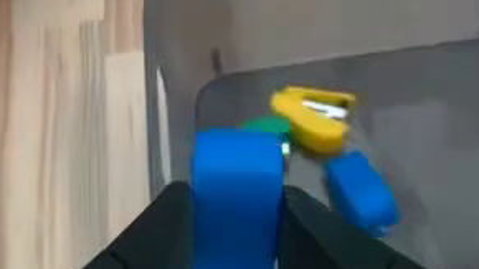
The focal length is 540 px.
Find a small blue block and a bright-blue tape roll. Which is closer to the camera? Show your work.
Small blue block: pixel (360, 195), depth ≈ 23.0 cm
Bright-blue tape roll: pixel (237, 160), depth ≈ 10.4 cm
Depths: 10.4 < 23.0
Closer: bright-blue tape roll
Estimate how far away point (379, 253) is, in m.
0.073
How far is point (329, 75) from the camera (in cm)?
28.7
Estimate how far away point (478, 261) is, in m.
0.232
